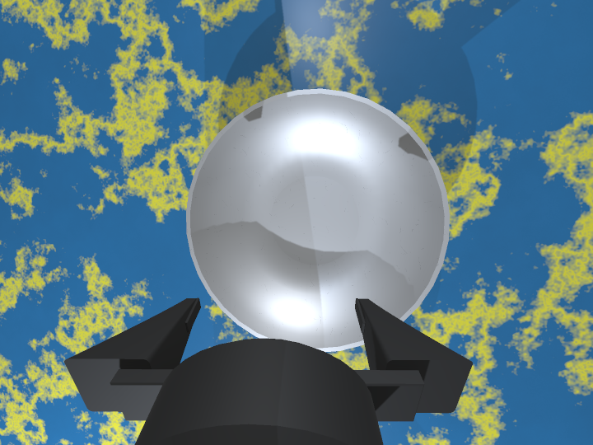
What's the along-axis gap between the gripper tips and the bowl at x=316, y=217? No need to be exact.
Answer: Approximately 87 millimetres.
how much the gripper must go left-right, up-down and front-back for touching the point at x=286, y=10? No need to be exact.
Answer: 1 millimetre to the right, 157 millimetres up and 149 millimetres forward.
In this wrist-cam shot, is the bowl right of the fingers? (yes/no)
Answer: Yes.
With respect to the gripper, is the point at x=22, y=278 located on the left or on the right?
Answer: Left.
